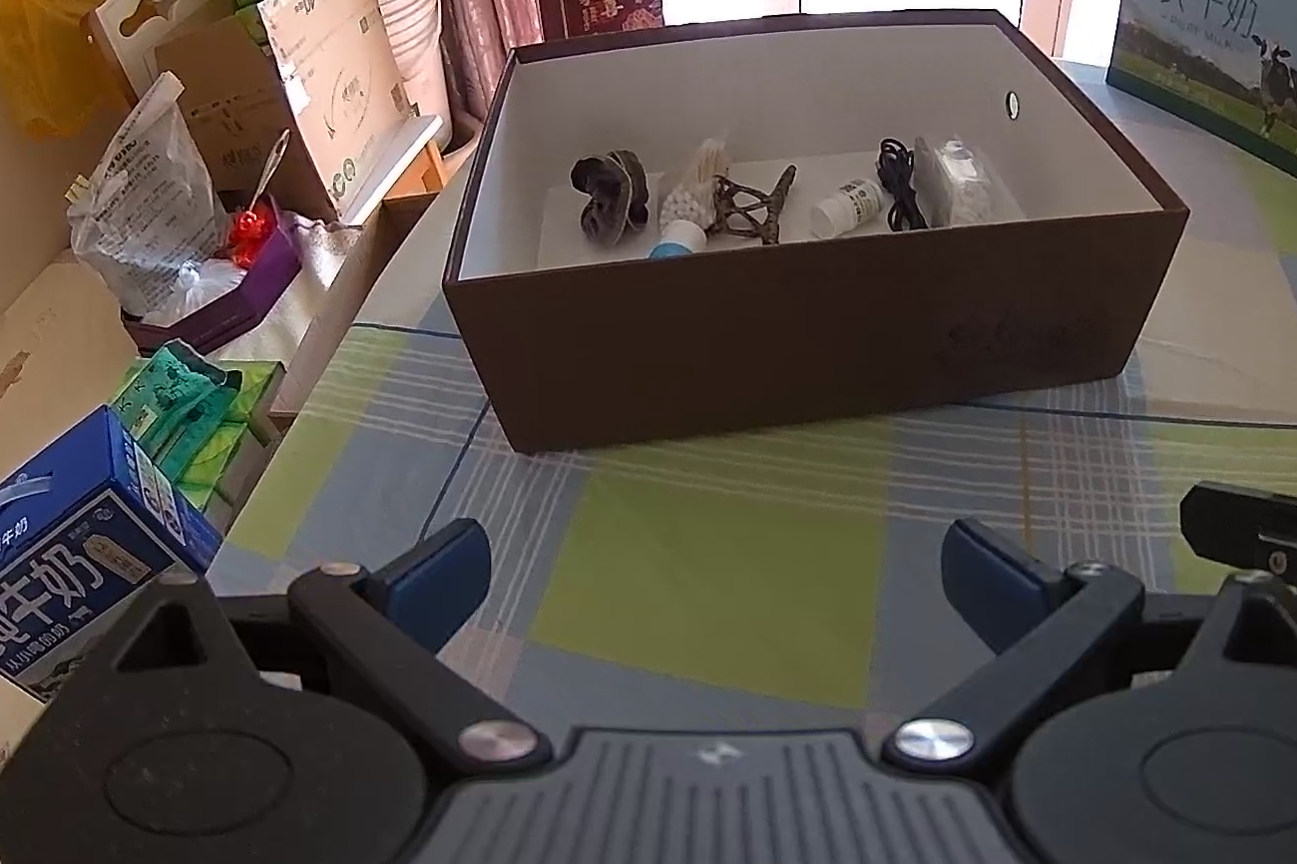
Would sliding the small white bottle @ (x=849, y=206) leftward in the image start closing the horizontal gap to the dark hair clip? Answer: Yes
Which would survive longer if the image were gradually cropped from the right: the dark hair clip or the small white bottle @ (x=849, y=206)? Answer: The dark hair clip
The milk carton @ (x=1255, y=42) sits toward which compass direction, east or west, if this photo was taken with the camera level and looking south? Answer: West
